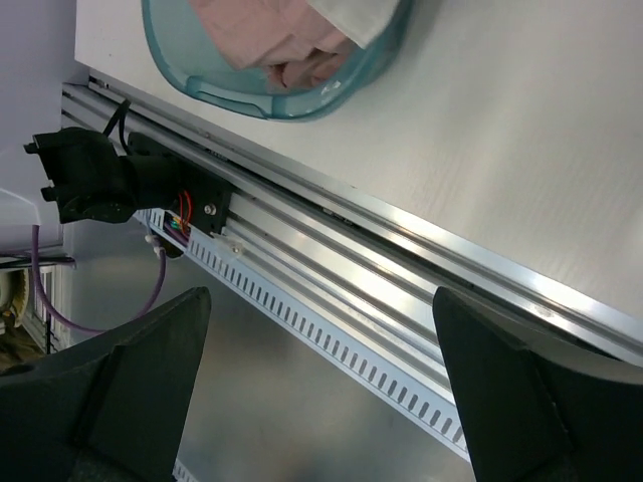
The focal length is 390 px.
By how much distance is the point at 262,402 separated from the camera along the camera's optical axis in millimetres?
468

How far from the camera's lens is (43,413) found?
0.204ft

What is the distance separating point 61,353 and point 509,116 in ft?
0.95

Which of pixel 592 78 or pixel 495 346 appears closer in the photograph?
pixel 495 346

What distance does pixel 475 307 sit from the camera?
0.12m

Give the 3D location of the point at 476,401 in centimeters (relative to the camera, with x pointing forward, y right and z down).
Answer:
(11.0, 4.3, 4.4)

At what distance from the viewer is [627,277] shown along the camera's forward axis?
0.821ft

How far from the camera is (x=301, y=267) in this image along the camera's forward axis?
401 mm

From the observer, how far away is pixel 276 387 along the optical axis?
1.477 feet

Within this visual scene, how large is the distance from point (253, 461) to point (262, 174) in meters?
0.36

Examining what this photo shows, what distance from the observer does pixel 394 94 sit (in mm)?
318

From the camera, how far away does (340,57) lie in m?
0.26

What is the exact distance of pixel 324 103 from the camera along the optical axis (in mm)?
261

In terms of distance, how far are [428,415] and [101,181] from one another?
0.38 m

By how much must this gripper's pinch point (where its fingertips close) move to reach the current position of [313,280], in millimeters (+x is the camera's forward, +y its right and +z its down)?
(245, -10, 16)

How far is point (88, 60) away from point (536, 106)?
23.70 inches

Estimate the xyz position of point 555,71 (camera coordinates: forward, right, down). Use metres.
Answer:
(0.254, 0.150, -0.114)

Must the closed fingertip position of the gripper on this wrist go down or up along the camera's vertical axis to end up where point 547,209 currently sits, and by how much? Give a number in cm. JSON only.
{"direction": "up", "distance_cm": 4.4}

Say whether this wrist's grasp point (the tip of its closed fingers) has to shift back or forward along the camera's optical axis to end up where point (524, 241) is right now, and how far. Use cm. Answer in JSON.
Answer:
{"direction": "forward", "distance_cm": 13.2}

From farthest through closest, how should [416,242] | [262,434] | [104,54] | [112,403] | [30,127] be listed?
[30,127] → [104,54] → [262,434] → [416,242] → [112,403]

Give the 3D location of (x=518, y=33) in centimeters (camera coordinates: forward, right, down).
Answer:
(26.2, 13.0, -14.3)

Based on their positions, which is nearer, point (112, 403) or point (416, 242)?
point (112, 403)

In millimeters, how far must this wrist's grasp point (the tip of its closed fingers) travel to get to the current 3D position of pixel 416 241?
205

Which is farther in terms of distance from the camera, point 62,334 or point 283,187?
point 62,334

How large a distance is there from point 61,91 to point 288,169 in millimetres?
479

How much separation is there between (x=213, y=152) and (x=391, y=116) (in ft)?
0.79

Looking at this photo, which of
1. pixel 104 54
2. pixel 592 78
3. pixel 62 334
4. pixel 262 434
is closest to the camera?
pixel 592 78
